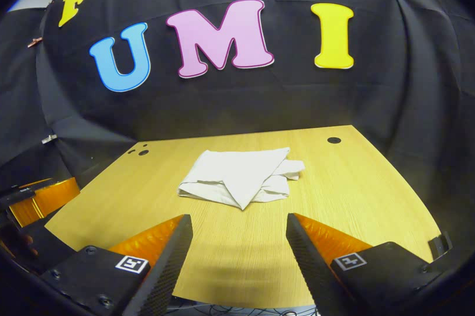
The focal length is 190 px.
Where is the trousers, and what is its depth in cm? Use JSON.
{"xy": [238, 176], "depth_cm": 50.0}
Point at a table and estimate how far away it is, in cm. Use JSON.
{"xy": [358, 204], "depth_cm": 35.4}
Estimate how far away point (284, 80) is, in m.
0.668
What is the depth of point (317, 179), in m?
0.479
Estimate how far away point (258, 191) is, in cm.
46.2
